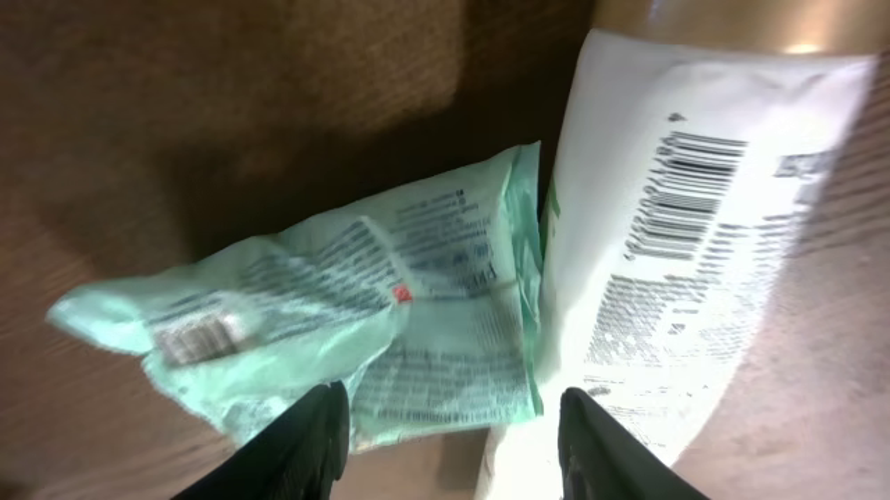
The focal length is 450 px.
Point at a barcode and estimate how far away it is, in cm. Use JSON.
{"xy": [693, 172], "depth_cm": 8.0}
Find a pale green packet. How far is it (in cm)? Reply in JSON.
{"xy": [378, 299], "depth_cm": 11.7}
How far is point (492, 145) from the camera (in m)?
0.124
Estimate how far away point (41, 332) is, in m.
0.153
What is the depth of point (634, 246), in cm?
9.0
